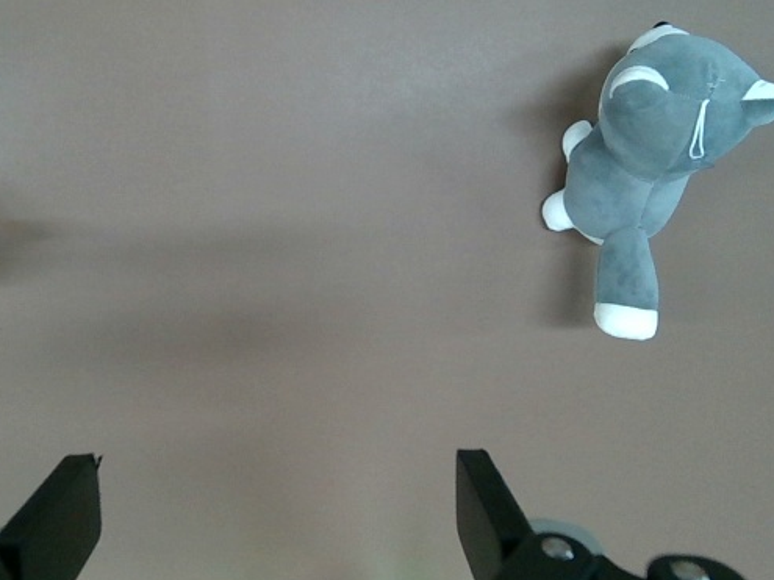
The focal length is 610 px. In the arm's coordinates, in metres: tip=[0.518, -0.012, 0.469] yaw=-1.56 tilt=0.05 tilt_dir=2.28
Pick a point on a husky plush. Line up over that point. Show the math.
Husky plush: pixel (680, 100)
Where the gripper would land: (320, 230)
Offset right in the picture ≈ 0.279 m
Offset up in the picture ≈ 0.117 m
Picture right, in the arm's axes = (cos(yaw), sin(yaw)) = (cos(-1.56), sin(-1.56)) = (0.011, -1.000)
Picture up, in the arm's axes = (-sin(yaw), cos(yaw)) = (1.000, 0.011)
Move = offset right × picture right + offset up × picture up = 0.279 × (0.011, -1.000) + 0.117 × (1.000, 0.011) = (0.120, -0.278) m
Target = tip + move = (0.518, -0.012) + (0.120, -0.278) = (0.638, -0.290) m
Length of the move = √(0.120² + (-0.278)²) = 0.303 m
Lined up already (within 0.02 m)? 0.303 ≥ 0.02, so no
